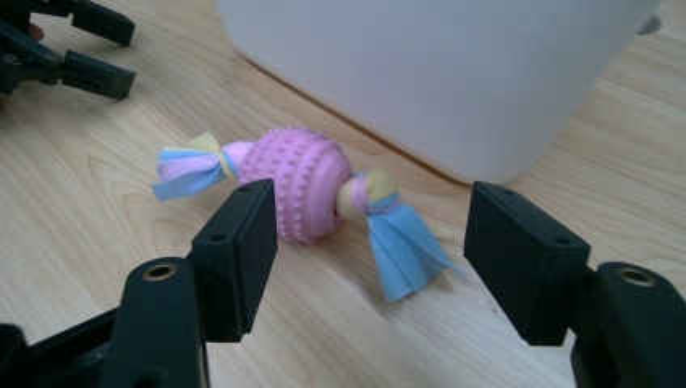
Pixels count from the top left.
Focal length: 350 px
Q1. Relative to the camera, is the point at 376,314 nearer than the point at 238,123?
A: No B: Yes
A1. B: Yes

Q2. The point at 282,219 or the point at 233,283: which one is farther away from the camera?
A: the point at 282,219 B: the point at 233,283
A2. A: the point at 282,219

Q3. Pick the nearer of the point at 337,254 and the point at 479,338.
A: the point at 479,338 B: the point at 337,254
A3. A: the point at 479,338

